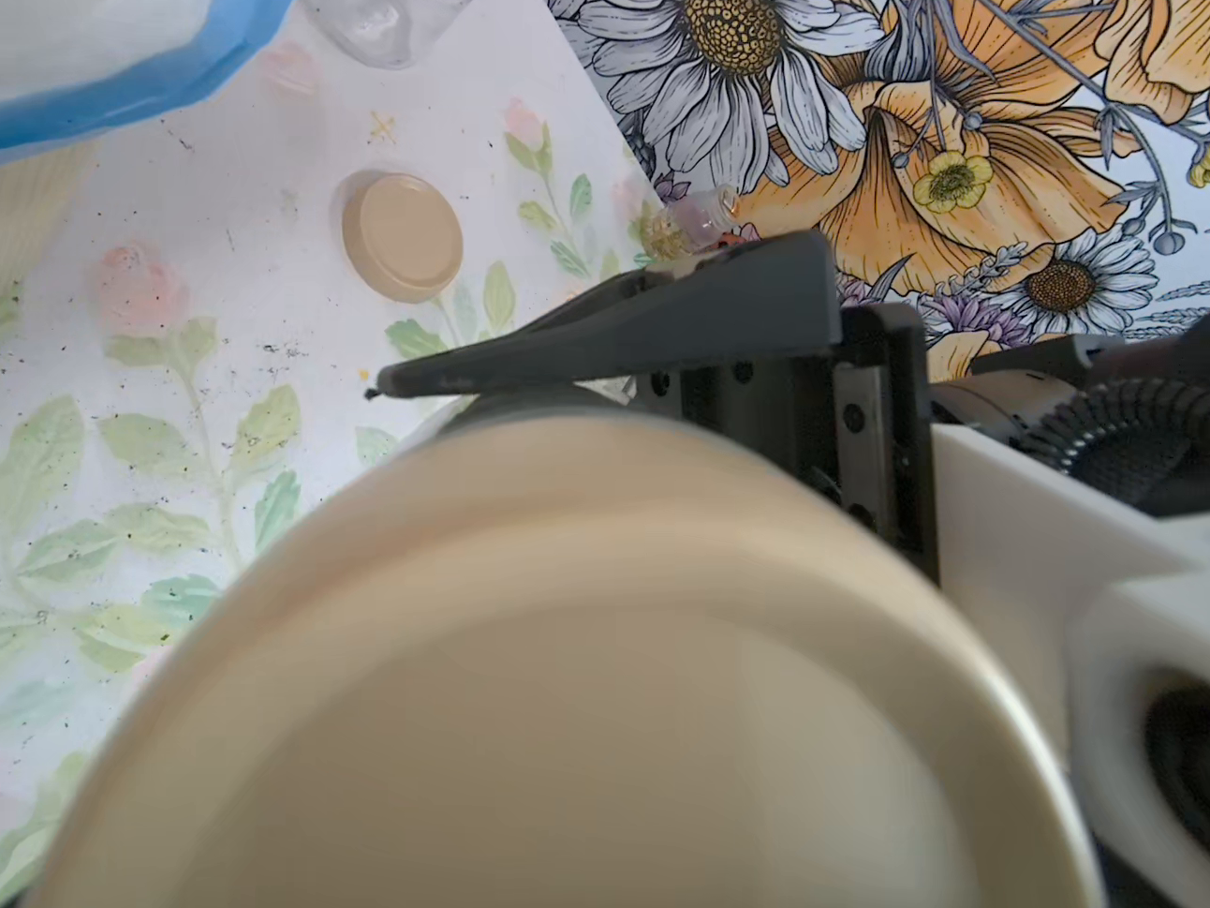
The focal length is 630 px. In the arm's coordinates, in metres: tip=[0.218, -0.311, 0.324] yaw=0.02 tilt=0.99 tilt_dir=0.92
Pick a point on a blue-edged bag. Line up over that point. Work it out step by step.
Blue-edged bag: at (9, 99)
Spot straight below the gripper: (166, 608)
Error right in the image ≈ -0.082 m
Error up in the image ≈ 0.110 m
Image right, in the arm's axes = (cos(yaw), sin(yaw)) = (cos(0.02), sin(0.02)) = (1.000, 0.020)
Image up, in the arm's axes = (-sin(yaw), cos(yaw)) = (-0.020, 1.000)
Move = error right * image right + error up * image up = -0.082 * (1.000, 0.020) + 0.110 * (-0.020, 1.000) = (-0.084, 0.108) m
Goal = tip + move = (0.218, -0.311) + (-0.084, 0.108) = (0.134, -0.203) m
Length of the move = sqrt((-0.084)^2 + 0.108^2) = 0.137 m
Lined up already (within 0.02 m)? 0.137 >= 0.02, so no
